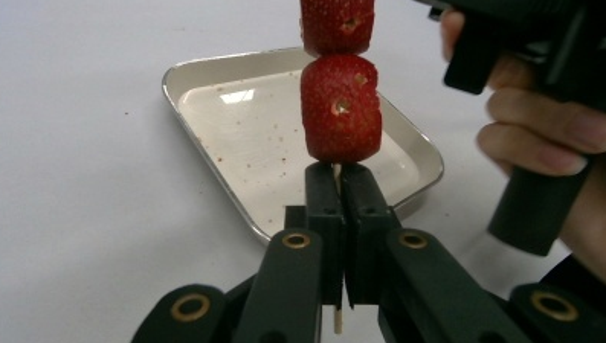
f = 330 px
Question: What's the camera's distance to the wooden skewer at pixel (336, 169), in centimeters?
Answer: The wooden skewer at pixel (336, 169) is at a depth of 10.1 centimetres.

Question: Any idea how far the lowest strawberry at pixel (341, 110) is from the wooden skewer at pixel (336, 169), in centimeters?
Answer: The direct distance between the lowest strawberry at pixel (341, 110) and the wooden skewer at pixel (336, 169) works out to 2.0 centimetres.

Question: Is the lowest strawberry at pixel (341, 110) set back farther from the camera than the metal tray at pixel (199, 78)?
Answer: no

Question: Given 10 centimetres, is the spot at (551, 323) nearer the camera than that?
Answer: yes

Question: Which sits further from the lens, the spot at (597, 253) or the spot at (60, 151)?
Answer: Depth comparison of the spot at (60, 151) and the spot at (597, 253): the farther is the spot at (60, 151).

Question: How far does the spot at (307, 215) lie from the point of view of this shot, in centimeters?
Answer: From the lens, the spot at (307, 215) is about 7.9 centimetres away.

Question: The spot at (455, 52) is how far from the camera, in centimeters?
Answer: Seen from the camera, the spot at (455, 52) lies at a depth of 14.4 centimetres.

